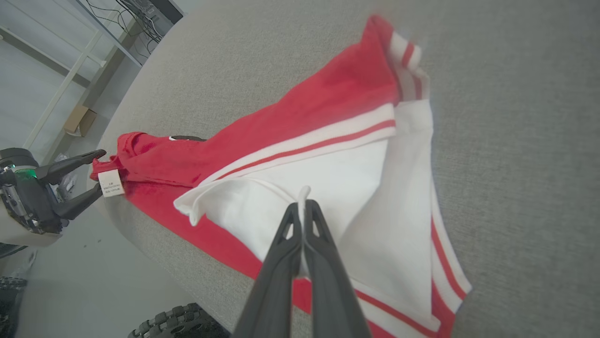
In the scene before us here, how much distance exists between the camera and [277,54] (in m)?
0.24

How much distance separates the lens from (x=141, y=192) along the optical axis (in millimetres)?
276

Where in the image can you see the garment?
(327, 108)

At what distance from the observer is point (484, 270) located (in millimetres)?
108

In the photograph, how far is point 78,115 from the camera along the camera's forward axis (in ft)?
5.24

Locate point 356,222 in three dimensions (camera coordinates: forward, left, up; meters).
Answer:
(0.131, -0.033, -0.020)

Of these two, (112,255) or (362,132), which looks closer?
(362,132)

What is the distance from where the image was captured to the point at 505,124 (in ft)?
0.40

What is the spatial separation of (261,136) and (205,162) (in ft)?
0.21

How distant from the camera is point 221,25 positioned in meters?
0.34

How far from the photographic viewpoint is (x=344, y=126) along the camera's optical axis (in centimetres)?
14.6

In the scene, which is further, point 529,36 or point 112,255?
point 112,255

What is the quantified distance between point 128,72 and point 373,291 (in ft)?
7.43

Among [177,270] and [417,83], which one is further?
[177,270]

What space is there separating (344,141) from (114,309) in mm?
1193

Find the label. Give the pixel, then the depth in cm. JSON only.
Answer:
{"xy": [111, 183], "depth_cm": 27.9}

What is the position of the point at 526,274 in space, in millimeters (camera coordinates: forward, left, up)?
(100, -104, -39)

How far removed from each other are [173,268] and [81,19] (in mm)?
2490

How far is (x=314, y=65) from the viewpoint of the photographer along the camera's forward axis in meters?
0.20
